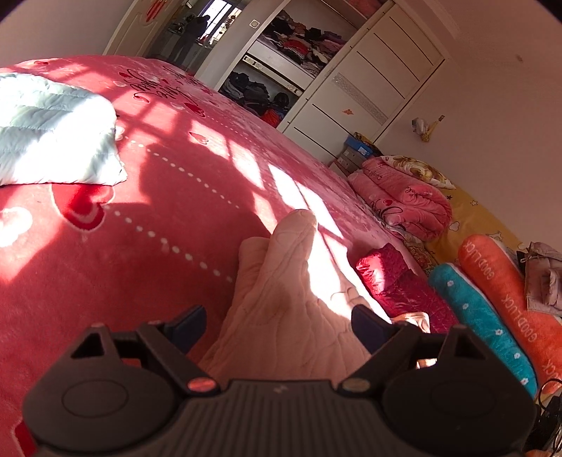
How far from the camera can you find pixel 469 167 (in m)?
1.35

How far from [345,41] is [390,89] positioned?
0.64 m

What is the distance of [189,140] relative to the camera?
45.9cm

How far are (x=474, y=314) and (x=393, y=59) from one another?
2.37 metres

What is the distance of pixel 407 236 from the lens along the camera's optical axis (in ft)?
4.01

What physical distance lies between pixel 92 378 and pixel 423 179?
1.45 metres

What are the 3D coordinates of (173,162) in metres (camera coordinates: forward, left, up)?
(0.363, 0.162, 0.128)

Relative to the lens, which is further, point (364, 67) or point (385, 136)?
point (385, 136)

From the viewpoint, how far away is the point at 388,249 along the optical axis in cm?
57.4

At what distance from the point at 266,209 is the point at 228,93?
205.3 cm

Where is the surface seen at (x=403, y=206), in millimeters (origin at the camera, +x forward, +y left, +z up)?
(1172, -603, 194)

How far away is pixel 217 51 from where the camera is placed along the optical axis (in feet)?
6.57

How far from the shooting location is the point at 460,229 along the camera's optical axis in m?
1.21

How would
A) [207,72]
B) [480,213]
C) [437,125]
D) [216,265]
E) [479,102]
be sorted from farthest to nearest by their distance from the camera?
1. [207,72]
2. [437,125]
3. [479,102]
4. [480,213]
5. [216,265]

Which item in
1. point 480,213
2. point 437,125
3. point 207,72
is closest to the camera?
point 480,213

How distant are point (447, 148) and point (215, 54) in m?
2.26

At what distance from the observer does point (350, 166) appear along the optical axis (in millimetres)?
2185

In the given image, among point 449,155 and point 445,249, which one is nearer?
point 445,249

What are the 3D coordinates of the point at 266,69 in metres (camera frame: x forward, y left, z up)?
(1.909, 0.117, 1.547)

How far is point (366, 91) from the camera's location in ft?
6.71

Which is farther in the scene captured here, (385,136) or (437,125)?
(385,136)

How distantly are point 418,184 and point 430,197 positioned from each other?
102 mm

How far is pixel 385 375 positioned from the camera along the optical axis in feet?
0.21
